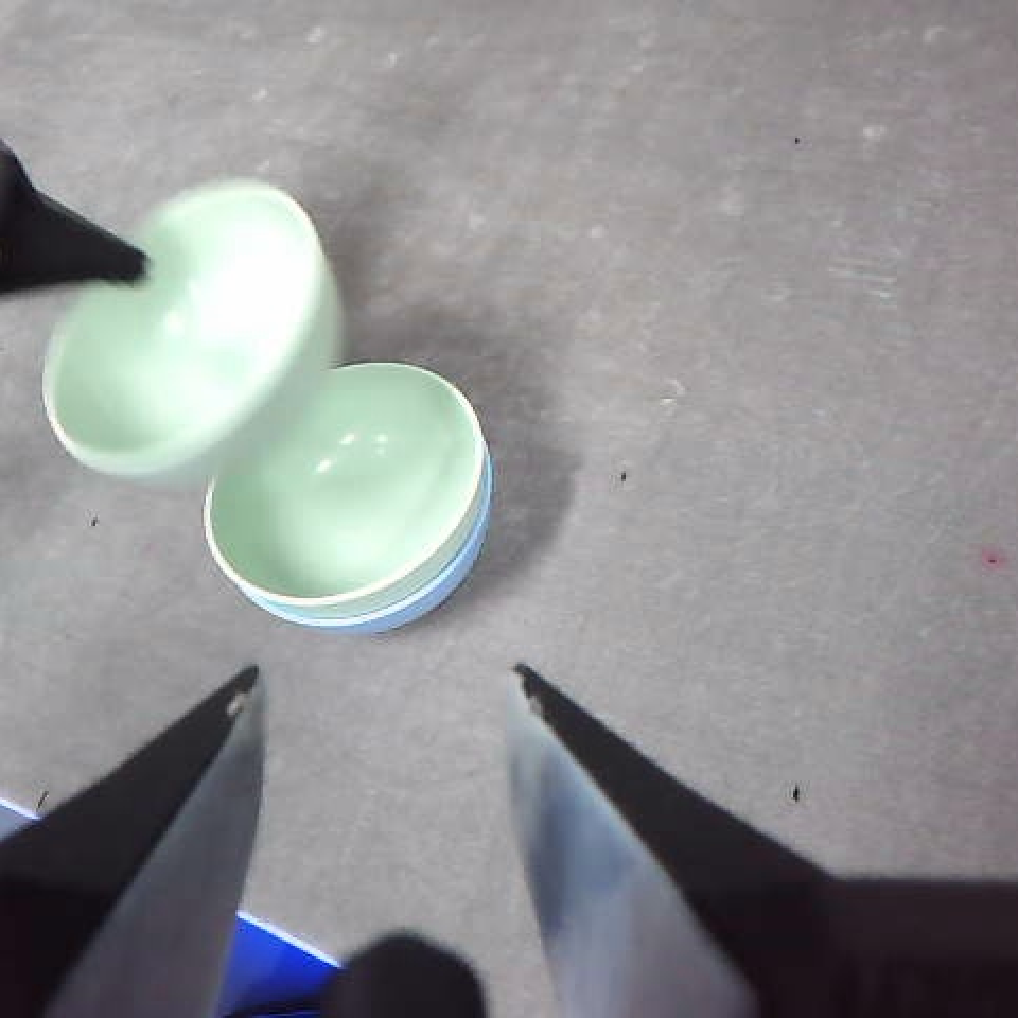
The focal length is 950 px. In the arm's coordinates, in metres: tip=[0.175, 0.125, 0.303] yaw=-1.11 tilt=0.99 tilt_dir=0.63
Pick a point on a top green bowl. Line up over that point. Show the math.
Top green bowl: at (181, 370)
Where the gripper would land: (566, 991)
Gap right in the image ~ -0.155 m
Gap up in the image ~ 0.264 m
Image right, in the arm's axes = (cos(yaw), sin(yaw)) = (cos(-1.11), sin(-1.11)) = (0.445, -0.896)
Image up, in the arm's axes = (-sin(yaw), cos(yaw)) = (0.896, 0.445)
Move = gap right * image right + gap up * image up = -0.155 * (0.445, -0.896) + 0.264 * (0.896, 0.445) = (0.168, 0.256) m
Target = tip + move = (0.175, 0.125) + (0.168, 0.256) = (0.343, 0.381) m
Distance to move = sqrt(0.168**2 + 0.256**2) = 0.306 m
Already lined up (within 0.02 m)? 0.306 >= 0.02, so no
